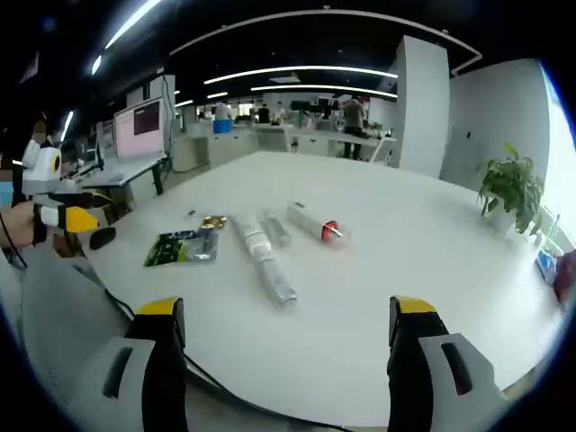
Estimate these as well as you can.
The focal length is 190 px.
1. How far away does the point at (278, 230) sit from the point where this was shot? Use millimetres. Just the number.
370
2. What's the 3D distance the point at (260, 142) to the red-capped tube seen at (313, 220)? Use millimetres. Just the number.
2035
3. How far into the scene is the point at (205, 297), counting from the camera? Use millimetres. Just the number.
255
4. Can you tell how far the red-capped tube seen at (313, 220) is from the camera? Use millimetres. Just the number.
393
5. which of the point at (415, 296) and the point at (194, 152) does the camera see from farther away
point at (194, 152)
6. From this vantage point, how far off is the point at (380, 88)? Use millimetres. Just the number.
4177
7. What's the camera's distance to the point at (391, 260)? Use millimetres. Just the number.
325
